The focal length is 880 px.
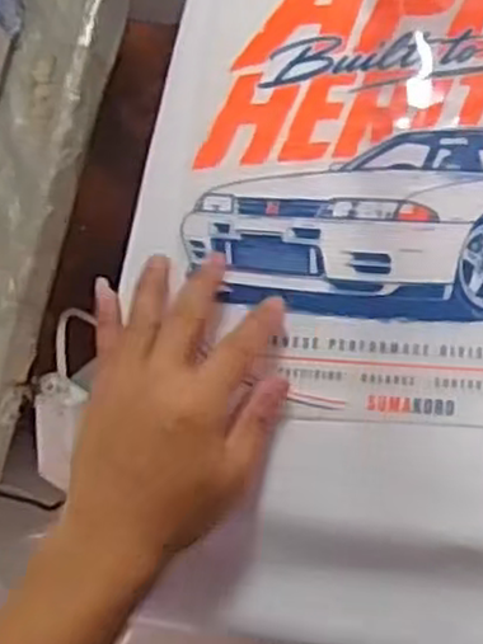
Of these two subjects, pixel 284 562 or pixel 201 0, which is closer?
pixel 284 562

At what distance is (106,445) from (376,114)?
249 millimetres

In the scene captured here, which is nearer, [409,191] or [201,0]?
[409,191]

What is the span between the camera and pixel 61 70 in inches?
29.12

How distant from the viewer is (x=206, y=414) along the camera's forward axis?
455 mm

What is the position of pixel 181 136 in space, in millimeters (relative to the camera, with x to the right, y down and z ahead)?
(-35, -114, 552)

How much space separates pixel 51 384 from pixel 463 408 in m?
0.384

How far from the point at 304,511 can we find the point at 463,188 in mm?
208

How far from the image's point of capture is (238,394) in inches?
18.99

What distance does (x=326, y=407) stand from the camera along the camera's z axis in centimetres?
49.9

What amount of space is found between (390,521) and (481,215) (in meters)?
0.183

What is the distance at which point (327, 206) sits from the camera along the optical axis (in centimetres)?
52.4

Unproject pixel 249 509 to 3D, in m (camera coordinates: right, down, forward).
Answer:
(0.006, 0.104, 0.497)

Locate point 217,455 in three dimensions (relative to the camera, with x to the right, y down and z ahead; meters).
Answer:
(-0.010, 0.067, 0.455)

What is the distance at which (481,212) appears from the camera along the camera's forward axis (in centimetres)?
50.4

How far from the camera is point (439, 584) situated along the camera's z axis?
1.543ft

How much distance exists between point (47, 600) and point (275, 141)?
0.928 ft

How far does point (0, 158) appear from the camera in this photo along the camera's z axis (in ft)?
2.383

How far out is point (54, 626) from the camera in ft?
1.379

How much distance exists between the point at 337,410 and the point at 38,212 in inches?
12.64

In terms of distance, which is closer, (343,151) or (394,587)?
(394,587)
